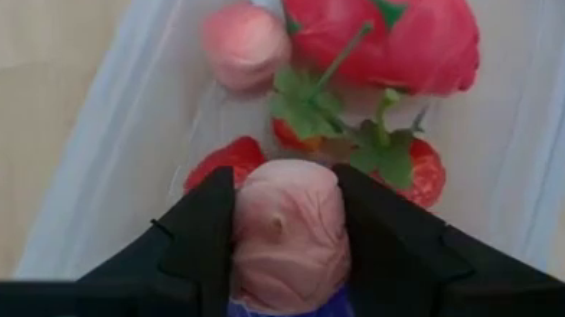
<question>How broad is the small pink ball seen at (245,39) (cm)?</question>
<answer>Width-wise, the small pink ball seen at (245,39) comes in at 2.6cm.</answer>
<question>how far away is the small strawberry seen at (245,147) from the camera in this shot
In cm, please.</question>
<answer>The small strawberry seen at (245,147) is at a depth of 15.5cm.</answer>
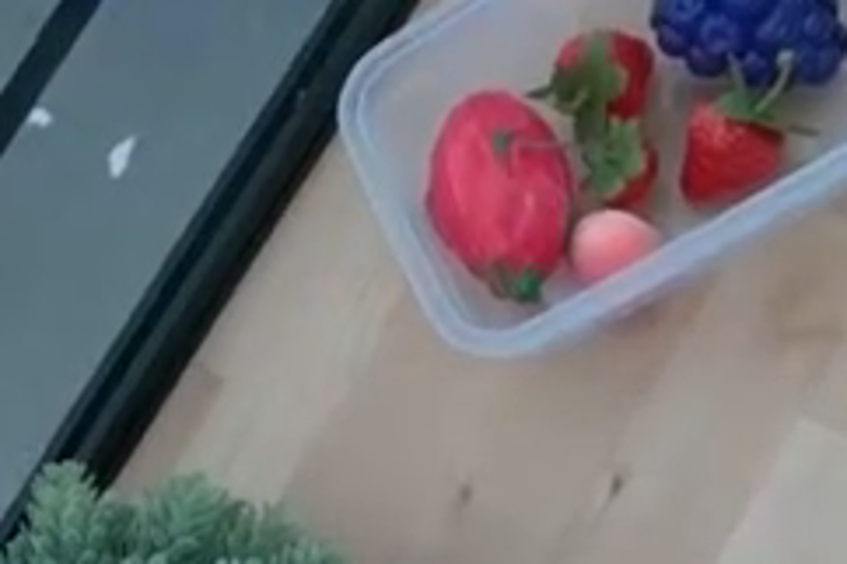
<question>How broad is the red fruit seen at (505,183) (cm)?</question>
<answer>Width-wise, the red fruit seen at (505,183) comes in at 4.5cm.</answer>
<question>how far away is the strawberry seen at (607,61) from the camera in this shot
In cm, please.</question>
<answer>The strawberry seen at (607,61) is at a depth of 36.7cm.</answer>
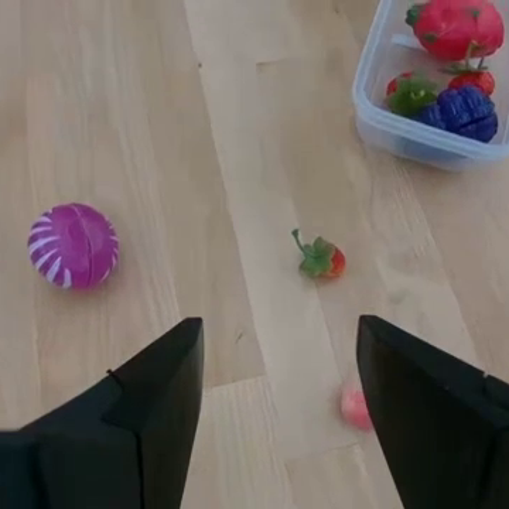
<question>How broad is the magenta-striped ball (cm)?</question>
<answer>Width-wise, the magenta-striped ball comes in at 5.2cm.</answer>
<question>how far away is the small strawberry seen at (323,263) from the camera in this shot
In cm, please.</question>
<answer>The small strawberry seen at (323,263) is at a depth of 30.5cm.</answer>
